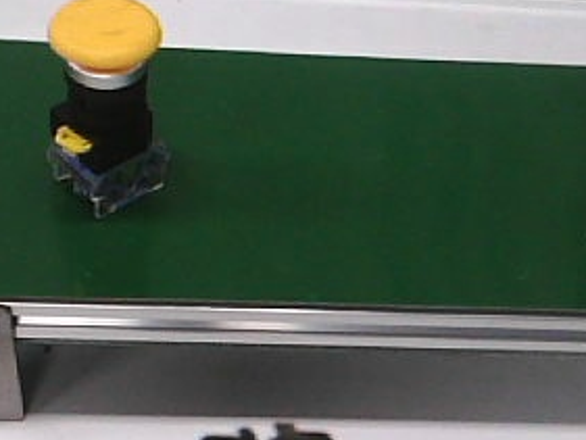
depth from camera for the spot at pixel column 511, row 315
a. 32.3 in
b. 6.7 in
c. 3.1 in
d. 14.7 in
d
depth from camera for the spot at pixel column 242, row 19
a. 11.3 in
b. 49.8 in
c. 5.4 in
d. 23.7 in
d
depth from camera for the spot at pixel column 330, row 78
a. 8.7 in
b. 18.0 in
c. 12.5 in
b
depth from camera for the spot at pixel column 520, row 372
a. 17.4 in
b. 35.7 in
a
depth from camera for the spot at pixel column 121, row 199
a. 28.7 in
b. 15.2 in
b
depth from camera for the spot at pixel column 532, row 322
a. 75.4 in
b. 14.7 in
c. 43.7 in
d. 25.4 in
b
